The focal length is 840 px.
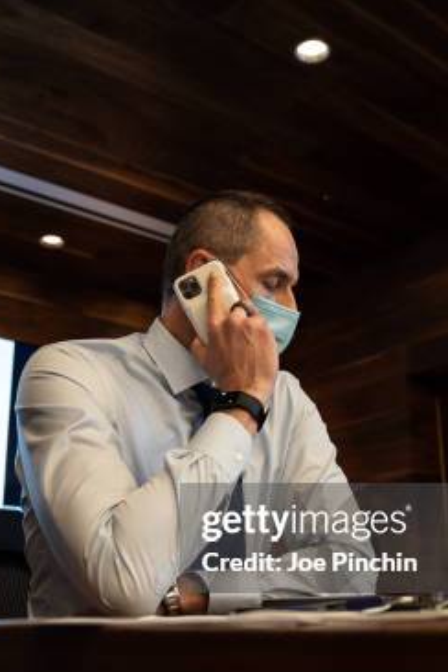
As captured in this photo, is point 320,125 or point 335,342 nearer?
point 320,125

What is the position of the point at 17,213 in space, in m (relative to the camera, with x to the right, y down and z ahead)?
(-0.91, -0.54, 3.76)

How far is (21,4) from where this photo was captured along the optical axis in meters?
2.59

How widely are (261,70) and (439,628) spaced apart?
2729mm

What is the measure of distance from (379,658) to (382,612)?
0.33 meters

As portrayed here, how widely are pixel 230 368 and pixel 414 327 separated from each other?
3.08 meters

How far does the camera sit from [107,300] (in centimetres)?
457

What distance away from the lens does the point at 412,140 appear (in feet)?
10.6

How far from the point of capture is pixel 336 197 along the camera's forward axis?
3.66 m

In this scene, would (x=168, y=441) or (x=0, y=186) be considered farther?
(x=0, y=186)

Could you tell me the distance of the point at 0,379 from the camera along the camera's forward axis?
4.13 meters

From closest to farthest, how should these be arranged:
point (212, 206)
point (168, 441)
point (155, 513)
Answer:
point (155, 513), point (168, 441), point (212, 206)

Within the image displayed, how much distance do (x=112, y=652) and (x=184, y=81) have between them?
265cm

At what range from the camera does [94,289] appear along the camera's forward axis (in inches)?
178

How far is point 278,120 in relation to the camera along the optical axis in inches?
123

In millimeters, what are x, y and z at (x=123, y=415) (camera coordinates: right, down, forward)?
(-140, 113, 1186)

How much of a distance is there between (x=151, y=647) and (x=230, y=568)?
2.22 ft

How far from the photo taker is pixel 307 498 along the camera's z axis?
1.47m

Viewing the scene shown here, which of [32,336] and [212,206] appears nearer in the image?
[212,206]

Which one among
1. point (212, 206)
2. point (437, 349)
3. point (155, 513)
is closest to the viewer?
point (155, 513)

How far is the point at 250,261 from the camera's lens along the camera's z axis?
1398mm

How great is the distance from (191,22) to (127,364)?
1717 millimetres

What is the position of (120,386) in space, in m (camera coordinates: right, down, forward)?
(-0.15, 0.07, 1.22)
